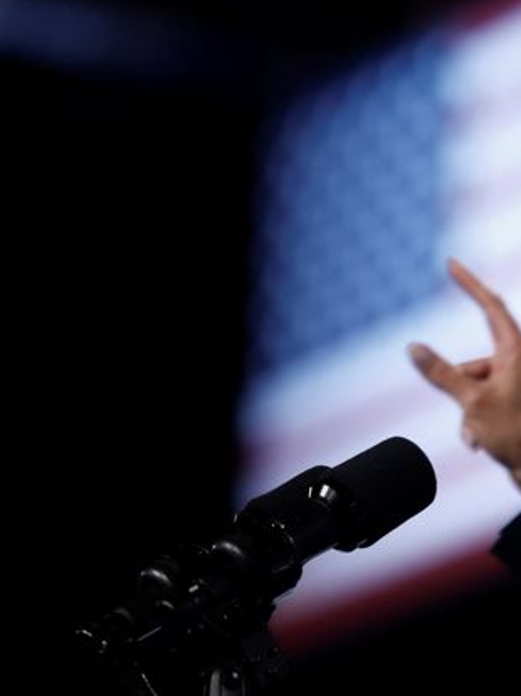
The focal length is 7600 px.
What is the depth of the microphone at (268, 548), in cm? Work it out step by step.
Edge pixels: (111, 684), (436, 477)
Real size across the view ≈ 20.4 cm
Size in pixels = √((436 - 111)² + (684 - 477)²) = 385 px
Distance from the camera = focal length × real size / size in pixels = 7600 × 20.4 / 385 = 402.7 cm
